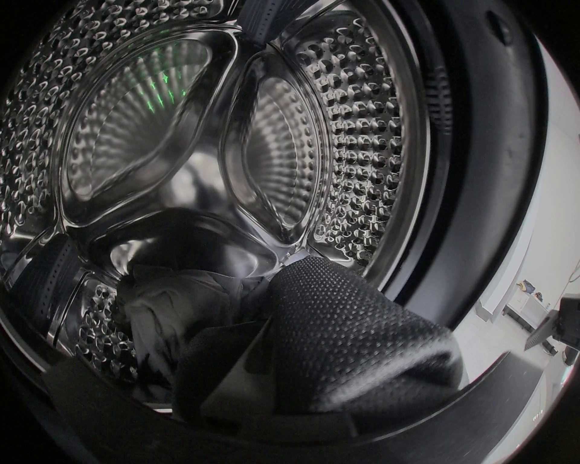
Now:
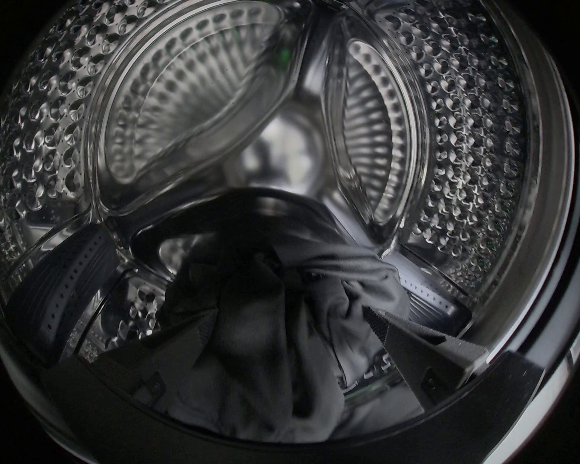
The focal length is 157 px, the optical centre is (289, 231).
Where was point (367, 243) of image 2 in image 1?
[277, 244]
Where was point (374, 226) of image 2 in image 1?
[281, 232]
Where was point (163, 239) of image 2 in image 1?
[113, 245]
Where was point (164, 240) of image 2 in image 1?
[114, 246]
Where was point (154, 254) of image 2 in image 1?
[106, 258]
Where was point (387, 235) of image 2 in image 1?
[293, 237]
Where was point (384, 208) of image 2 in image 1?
[291, 215]
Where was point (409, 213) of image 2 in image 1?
[314, 217]
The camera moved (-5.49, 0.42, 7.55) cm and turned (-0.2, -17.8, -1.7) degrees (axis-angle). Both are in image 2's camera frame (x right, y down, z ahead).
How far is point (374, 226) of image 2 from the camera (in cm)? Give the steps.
Same point in image 1: (281, 232)
Lens distortion: too large to triangulate
Estimated depth ≈ 24.1 cm
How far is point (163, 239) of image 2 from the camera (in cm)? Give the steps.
Same point in image 1: (113, 245)
Lens distortion: too large to triangulate
Estimated depth ≈ 17.0 cm
